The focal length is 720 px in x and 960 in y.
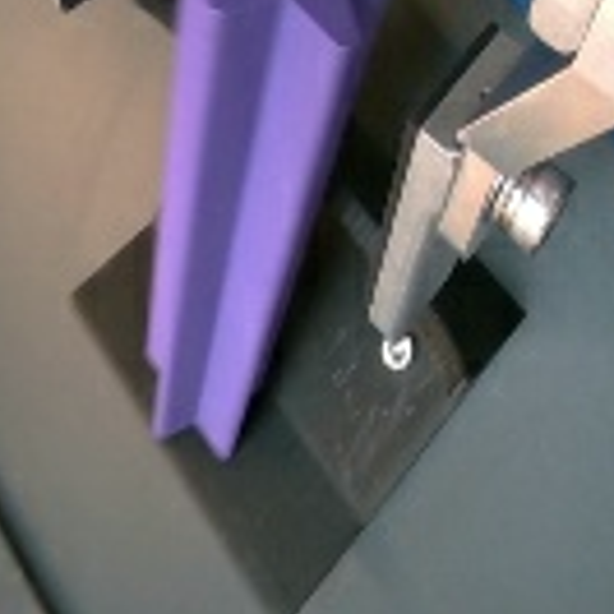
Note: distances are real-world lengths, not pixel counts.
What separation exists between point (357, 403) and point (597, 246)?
0.275 feet

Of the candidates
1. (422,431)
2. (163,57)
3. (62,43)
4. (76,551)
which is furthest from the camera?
(76,551)

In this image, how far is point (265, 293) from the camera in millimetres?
187

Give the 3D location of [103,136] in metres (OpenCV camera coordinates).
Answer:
(-0.087, -0.055, 0.299)

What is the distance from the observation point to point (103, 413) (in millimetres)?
315

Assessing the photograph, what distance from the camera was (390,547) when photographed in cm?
26.5

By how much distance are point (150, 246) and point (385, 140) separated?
0.097 m

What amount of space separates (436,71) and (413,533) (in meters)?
0.118

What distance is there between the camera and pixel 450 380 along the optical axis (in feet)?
0.574

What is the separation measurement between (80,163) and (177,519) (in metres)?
0.123

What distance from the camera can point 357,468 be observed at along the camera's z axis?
260mm

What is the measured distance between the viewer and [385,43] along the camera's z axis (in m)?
0.246

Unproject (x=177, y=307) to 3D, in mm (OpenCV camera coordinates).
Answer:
(-36, 0, 197)

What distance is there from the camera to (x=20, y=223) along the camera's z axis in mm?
325

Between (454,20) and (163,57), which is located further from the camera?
(163,57)

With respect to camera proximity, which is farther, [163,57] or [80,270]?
[80,270]

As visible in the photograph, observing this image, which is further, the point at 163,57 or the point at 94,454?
the point at 94,454

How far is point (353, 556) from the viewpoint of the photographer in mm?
271

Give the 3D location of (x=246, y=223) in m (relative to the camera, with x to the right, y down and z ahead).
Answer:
(-0.015, -0.015, 0.178)

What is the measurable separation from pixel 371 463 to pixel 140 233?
111mm

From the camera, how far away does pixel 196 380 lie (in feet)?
0.766

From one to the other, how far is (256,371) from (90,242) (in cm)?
12.9

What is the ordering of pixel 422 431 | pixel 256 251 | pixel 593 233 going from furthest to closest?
pixel 422 431 → pixel 593 233 → pixel 256 251
